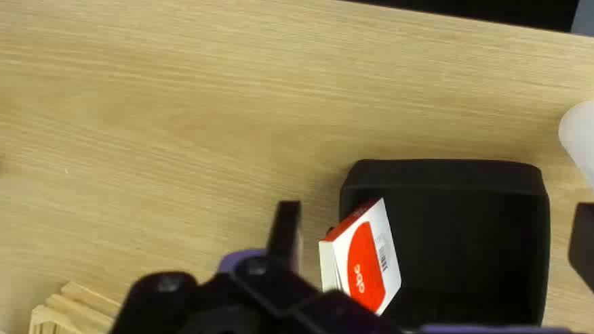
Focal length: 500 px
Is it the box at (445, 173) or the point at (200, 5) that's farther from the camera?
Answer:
The point at (200, 5).
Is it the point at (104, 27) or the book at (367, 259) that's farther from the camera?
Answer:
The point at (104, 27).
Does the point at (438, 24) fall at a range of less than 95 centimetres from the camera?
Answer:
Yep.
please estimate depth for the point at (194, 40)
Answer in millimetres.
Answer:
480 millimetres.
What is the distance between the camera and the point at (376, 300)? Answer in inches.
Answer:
17.2 inches.
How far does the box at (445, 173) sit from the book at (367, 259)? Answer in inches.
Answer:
4.0 inches.
